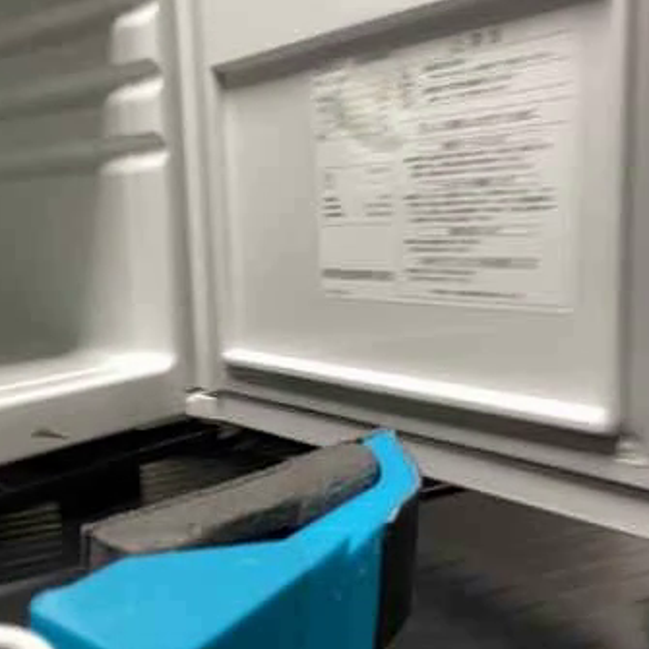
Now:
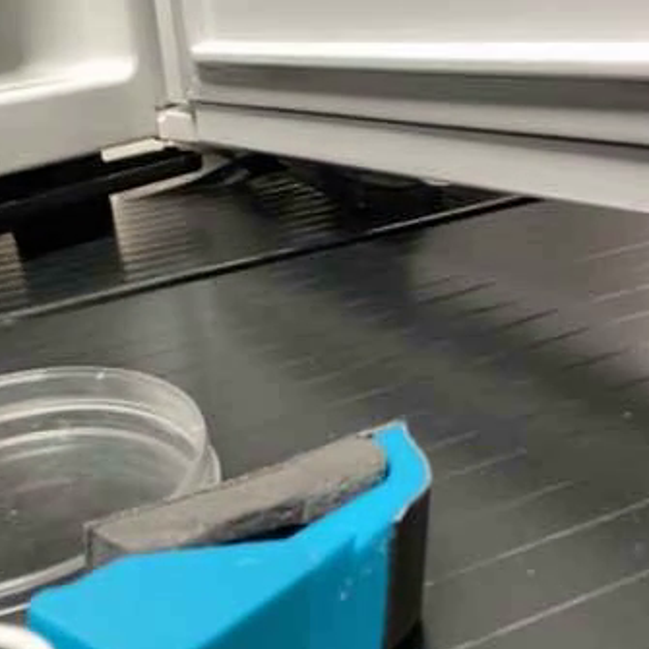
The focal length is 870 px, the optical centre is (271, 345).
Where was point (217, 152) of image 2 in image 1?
[234, 426]
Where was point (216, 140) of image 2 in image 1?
[235, 421]
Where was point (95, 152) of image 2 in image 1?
[139, 426]
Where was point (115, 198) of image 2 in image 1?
[145, 467]
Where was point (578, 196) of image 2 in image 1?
[527, 501]
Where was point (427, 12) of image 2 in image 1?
[412, 357]
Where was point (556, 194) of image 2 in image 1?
[511, 498]
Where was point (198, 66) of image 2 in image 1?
[227, 366]
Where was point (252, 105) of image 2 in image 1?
[271, 399]
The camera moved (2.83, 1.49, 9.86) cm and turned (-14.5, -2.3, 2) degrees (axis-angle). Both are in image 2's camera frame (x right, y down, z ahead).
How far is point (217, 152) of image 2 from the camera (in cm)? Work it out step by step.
Match in image 1: (234, 426)
Lens distortion: small
Corrected for the turn = (234, 426) rotated by (14.5, 2.3, -2) degrees = (268, 205)
Shift in y = 205 - 152 = 53 px
Pixels from centre = 205 - 345 = -140 px
Depth = (focal length * move down - pixels from centre * move ahead) / shift = (870 * 1.49 - (-140) * 9.86) / 53 = (1296.3 - (-1380.4)) / 53 = 2676.7 / 53 = 50.5 cm
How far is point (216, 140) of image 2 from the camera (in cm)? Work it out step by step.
Match in image 1: (235, 421)
Lens distortion: small
Corrected for the turn = (235, 421) rotated by (14.5, 2.3, -2) degrees = (269, 200)
Shift in y = 200 - 140 = 60 px
Pixels from centre = 200 - 345 = -145 px
Depth = (focal length * move down - pixels from centre * move ahead) / shift = (870 * 1.49 - (-145) * 9.86) / 60 = (1296.3 - (-1429.7)) / 60 = 2726 / 60 = 45.4 cm
